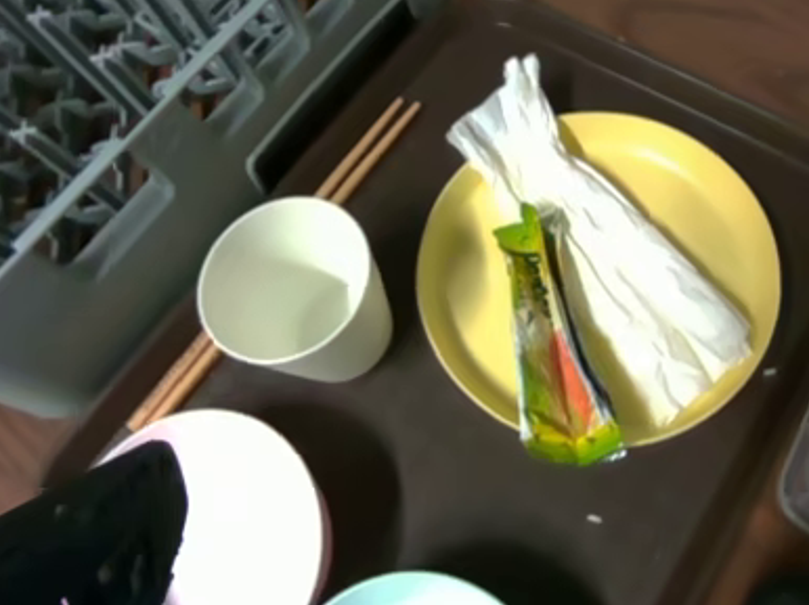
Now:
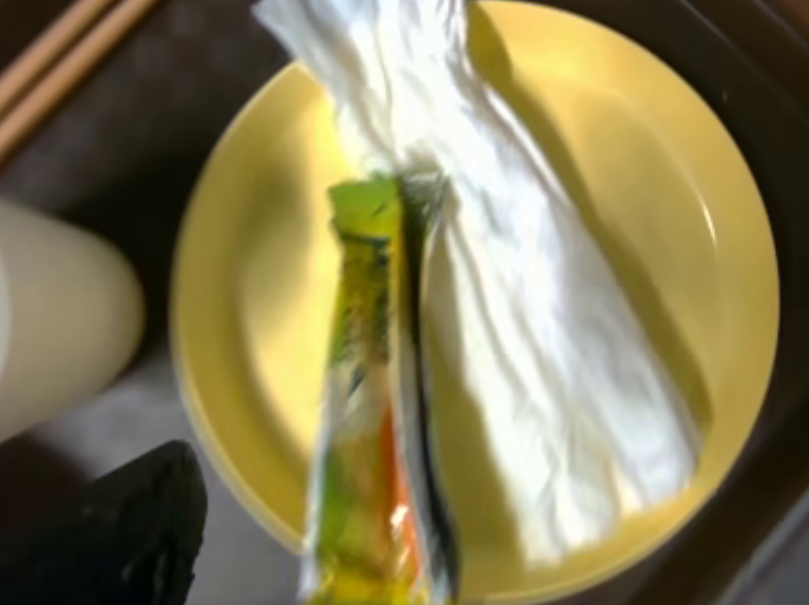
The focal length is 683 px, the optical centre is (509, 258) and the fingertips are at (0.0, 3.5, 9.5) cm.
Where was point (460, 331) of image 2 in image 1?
[586, 292]
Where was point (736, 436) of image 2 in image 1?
[769, 324]
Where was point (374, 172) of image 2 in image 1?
[519, 213]
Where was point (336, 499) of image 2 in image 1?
[530, 380]
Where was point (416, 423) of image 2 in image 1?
[571, 338]
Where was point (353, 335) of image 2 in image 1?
[524, 294]
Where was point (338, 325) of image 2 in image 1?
[514, 294]
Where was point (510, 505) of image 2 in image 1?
[637, 390]
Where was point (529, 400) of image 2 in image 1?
[635, 319]
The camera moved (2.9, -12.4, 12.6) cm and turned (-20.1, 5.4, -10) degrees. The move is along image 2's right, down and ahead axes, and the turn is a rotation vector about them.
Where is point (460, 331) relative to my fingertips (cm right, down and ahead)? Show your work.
Same point in image 1: (586, 292)
Lens distortion: small
Without the rotation = (586, 292) rotated by (20.1, -5.4, 10) degrees = (537, 55)
Shift in y = 55 - 331 = -276 px
Pixels from centre = 55 - 258 = -203 px
Depth = (focal length * move down - pixels from centre * move ahead) / shift = (683 * (-12.4) - (-203) * 12.6) / (-276) = (-8469.2 - (-2557.8)) / (-276) = -5911.4 / (-276) = 21.4 cm
Right of the camera = (x - centre x) * depth / focal length = (460 - 509) * 21.4 / 683 = -1.5 cm
Down from the camera = (y - centre y) * depth / focal length = (331 - 258) * 21.4 / 683 = 2.3 cm
Offset = (right, down, depth) - fingertips = (-1.5, 2.3, 21.4) - (0.0, 3.5, 9.5) = (-1.5, -1.2, 11.9) cm
Between the fingers? no
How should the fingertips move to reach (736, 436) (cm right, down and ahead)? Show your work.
Same point in image 1: (769, 324)
Lens distortion: small
Without the rotation = (769, 324) rotated by (20.1, -5.4, 10) degrees = (707, 122)
Shift in y = 122 - 436 = -314 px
Pixels from centre = 122 - 258 = -136 px
Depth = (focal length * move down - pixels from centre * move ahead) / shift = (683 * (-12.4) - (-136) * 12.6) / (-314) = (-8469.2 - (-1713.6)) / (-314) = -6755.6 / (-314) = 21.5 cm
Right of the camera = (x - centre x) * depth / focal length = (736 - 509) * 21.5 / 683 = 7.1 cm
Down from the camera = (y - centre y) * depth / focal length = (436 - 258) * 21.5 / 683 = 5.6 cm
Offset = (right, down, depth) - fingertips = (7.1, 5.6, 21.5) - (0.0, 3.5, 9.5) = (7.1, 2.1, 12.0) cm
Between the fingers? no
